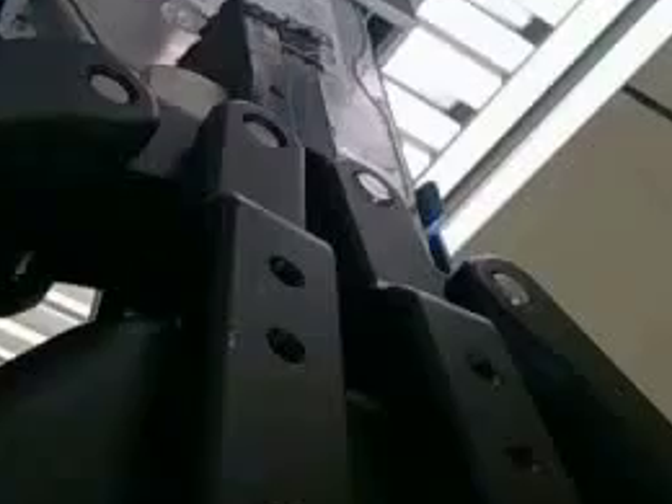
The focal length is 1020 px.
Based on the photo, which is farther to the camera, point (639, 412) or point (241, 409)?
point (639, 412)

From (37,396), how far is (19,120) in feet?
0.094

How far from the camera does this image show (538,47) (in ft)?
1.185

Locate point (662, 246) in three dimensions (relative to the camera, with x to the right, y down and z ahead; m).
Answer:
(0.464, -0.013, 1.528)

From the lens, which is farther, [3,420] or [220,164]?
[220,164]

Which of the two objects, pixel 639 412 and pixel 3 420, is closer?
pixel 3 420

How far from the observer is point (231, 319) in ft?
0.267

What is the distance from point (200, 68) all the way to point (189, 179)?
0.043 m

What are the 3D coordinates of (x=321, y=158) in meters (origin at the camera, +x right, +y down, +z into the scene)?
(-0.002, -0.011, 0.123)

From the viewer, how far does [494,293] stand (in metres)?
0.114

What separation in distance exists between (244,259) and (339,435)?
0.060 ft

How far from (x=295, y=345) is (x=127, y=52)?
115mm

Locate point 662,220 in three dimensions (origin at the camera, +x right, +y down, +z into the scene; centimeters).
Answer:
(45.5, -4.8, 149.4)

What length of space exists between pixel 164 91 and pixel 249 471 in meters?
0.061

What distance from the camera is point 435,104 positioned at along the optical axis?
0.373 meters

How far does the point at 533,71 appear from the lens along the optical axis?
0.367 metres

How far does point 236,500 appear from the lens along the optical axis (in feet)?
0.220

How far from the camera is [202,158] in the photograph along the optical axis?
10.7 centimetres

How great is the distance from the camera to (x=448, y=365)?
91mm

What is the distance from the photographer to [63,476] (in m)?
0.070
